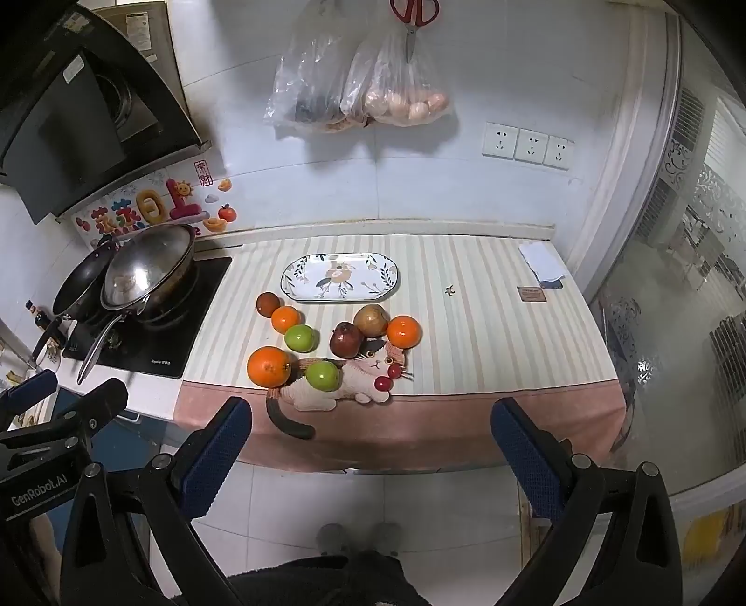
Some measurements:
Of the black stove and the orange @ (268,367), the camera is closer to the orange.
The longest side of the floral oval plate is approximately 0.282m.
